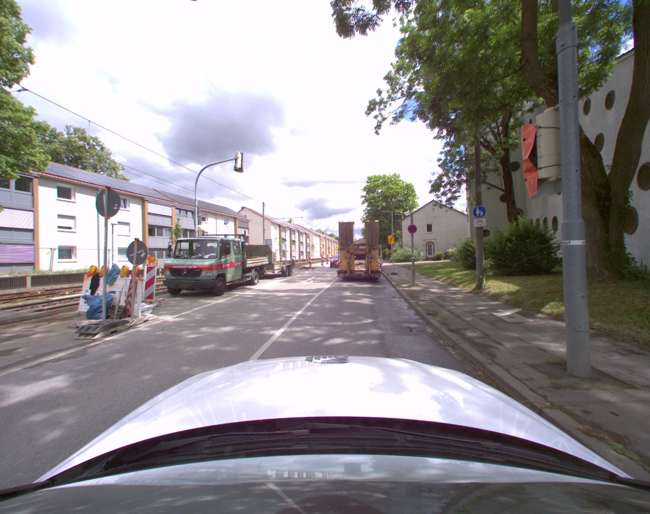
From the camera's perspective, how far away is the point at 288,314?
7139mm

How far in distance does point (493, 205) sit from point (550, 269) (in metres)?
16.1

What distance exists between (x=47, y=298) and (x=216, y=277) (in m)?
8.00

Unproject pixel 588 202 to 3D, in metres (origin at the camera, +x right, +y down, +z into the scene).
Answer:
(6.45, -1.32, 6.54)

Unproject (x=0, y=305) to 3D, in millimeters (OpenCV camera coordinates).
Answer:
(-12028, 1757, 9802)

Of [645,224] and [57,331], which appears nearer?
[57,331]

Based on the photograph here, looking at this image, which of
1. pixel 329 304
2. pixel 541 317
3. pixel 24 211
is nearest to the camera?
pixel 541 317

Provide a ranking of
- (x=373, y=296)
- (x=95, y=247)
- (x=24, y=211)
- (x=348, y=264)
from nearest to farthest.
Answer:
(x=373, y=296)
(x=348, y=264)
(x=24, y=211)
(x=95, y=247)

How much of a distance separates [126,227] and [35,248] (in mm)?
7742

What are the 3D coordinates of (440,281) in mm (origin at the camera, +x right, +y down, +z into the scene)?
(5586, 1180, 12923)

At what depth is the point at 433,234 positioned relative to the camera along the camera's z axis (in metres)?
38.9

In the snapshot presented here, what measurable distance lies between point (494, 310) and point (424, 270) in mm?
12438

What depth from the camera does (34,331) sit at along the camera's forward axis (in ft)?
18.3

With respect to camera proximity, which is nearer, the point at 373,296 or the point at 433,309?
the point at 433,309

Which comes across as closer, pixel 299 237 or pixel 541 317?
pixel 541 317

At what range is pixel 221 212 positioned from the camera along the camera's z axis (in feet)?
136

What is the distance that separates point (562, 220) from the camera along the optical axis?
10.1 ft

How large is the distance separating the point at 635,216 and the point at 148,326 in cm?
1528

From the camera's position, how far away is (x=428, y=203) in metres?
38.9

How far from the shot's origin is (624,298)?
5.04 meters

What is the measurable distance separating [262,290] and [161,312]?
495 cm

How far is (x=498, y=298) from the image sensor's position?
763cm

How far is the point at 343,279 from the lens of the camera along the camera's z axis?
16.7 m
